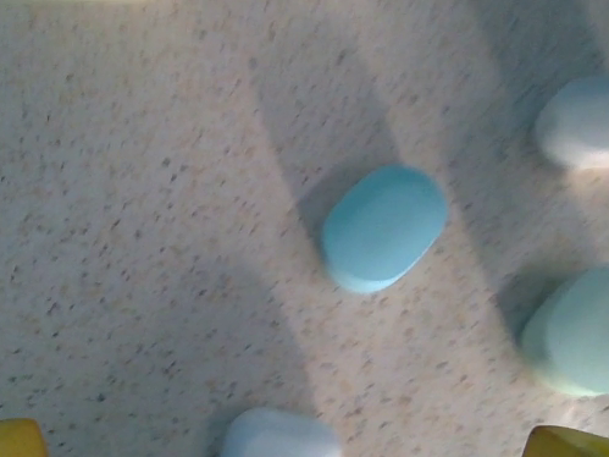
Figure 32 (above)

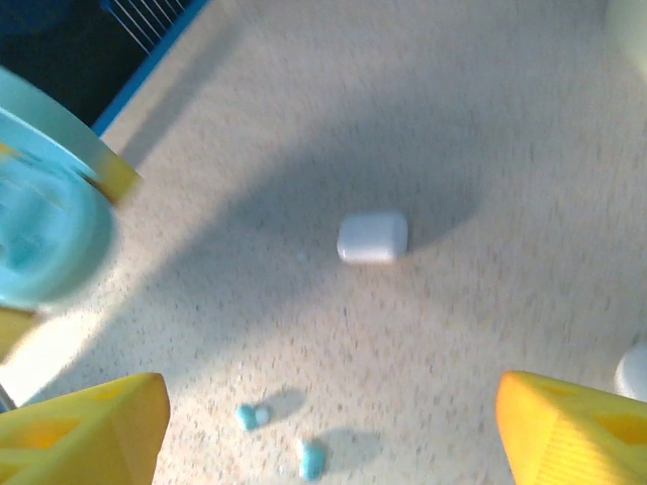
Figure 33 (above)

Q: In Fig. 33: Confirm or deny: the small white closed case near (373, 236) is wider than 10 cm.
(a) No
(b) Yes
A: (a) No
